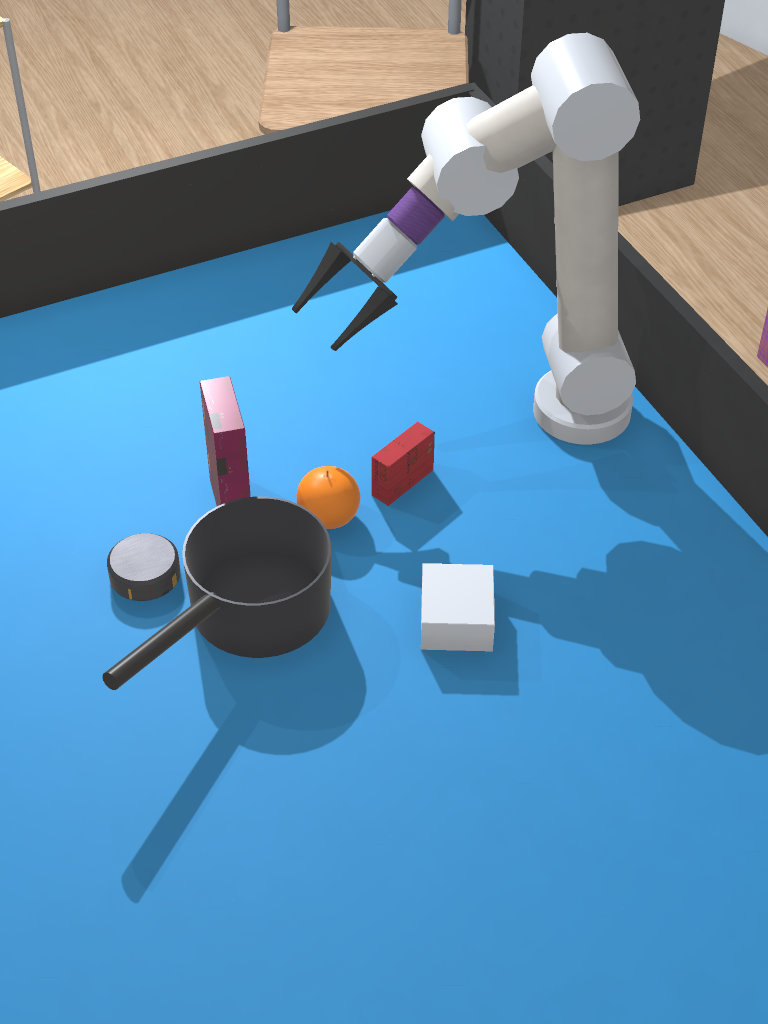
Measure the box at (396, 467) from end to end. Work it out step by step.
Real size ~ 10.2 cm
Edge pixels: (371, 488), (434, 437)
Apparent size = sqrt((434 - 371)**2 + (488 - 437)**2) = 81 px
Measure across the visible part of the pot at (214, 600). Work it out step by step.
Real size ~ 15.7 cm
Edge pixels: (197, 520), (225, 651)
Apparent size = sqrt((225 - 197)**2 + (651 - 520)**2) = 134 px
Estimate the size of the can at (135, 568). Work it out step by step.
Real size ~ 8.3 cm
Edge pixels: (108, 573), (178, 561)
Apparent size = sqrt((178 - 108)**2 + (573 - 561)**2) = 71 px
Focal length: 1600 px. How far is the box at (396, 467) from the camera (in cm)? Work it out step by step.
Depth = focal length * real size / apparent size = 1600 * 10.2 / 81 = 201.5 cm
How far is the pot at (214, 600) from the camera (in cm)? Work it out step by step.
Depth = focal length * real size / apparent size = 1600 * 15.7 / 134 = 187.5 cm
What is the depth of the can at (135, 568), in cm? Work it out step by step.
Depth = focal length * real size / apparent size = 1600 * 8.3 / 71 = 187.0 cm
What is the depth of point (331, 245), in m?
1.942
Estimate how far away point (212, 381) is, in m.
1.915
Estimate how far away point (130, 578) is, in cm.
187.4
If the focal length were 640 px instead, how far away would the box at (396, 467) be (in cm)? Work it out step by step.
Depth = focal length * real size / apparent size = 640 * 10.2 / 81 = 80.6 cm
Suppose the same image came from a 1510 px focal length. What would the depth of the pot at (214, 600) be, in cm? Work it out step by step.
Depth = focal length * real size / apparent size = 1510 * 15.7 / 134 = 176.9 cm
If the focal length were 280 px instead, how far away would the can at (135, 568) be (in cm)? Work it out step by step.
Depth = focal length * real size / apparent size = 280 * 8.3 / 71 = 32.7 cm
